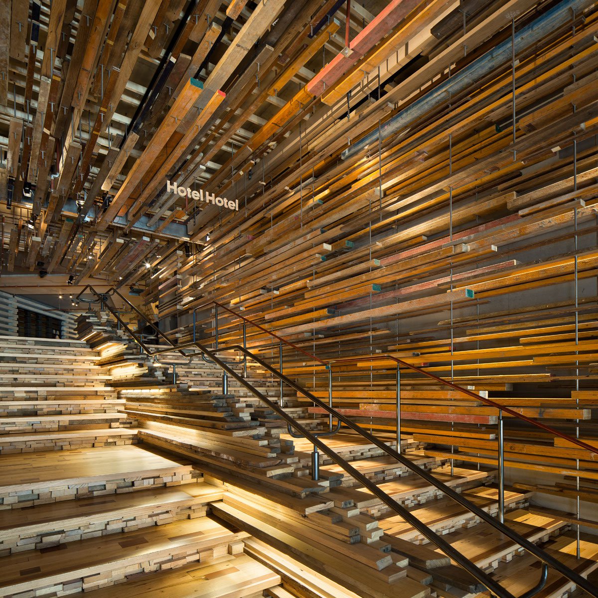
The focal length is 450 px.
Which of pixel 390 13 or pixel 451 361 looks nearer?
pixel 390 13

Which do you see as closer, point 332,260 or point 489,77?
point 489,77

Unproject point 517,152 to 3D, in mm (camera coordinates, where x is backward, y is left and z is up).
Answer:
(-3859, -1879, 1265)

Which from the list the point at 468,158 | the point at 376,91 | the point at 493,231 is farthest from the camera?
the point at 376,91

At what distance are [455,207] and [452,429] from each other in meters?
2.60

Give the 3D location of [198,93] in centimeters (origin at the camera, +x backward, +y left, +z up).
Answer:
(-420, 94, 192)

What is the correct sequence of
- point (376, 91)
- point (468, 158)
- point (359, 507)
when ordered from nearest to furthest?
point (359, 507) → point (468, 158) → point (376, 91)

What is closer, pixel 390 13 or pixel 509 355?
pixel 390 13

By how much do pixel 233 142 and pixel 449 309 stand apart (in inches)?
171

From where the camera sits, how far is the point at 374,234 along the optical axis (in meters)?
6.34

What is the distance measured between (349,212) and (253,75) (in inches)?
71.3

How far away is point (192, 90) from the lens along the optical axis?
4156mm

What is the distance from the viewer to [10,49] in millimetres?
4121

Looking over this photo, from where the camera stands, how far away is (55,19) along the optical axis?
3725 mm

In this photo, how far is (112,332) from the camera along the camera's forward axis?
8594 millimetres

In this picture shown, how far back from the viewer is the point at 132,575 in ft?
9.35

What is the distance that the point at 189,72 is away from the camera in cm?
436

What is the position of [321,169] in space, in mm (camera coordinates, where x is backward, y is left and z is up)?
(-6586, -326, 1902)

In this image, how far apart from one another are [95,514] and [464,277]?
3628mm

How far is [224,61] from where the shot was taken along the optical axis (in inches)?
153

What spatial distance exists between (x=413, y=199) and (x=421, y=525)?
3358 millimetres

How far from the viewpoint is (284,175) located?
715 centimetres

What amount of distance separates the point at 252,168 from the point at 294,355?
123 inches
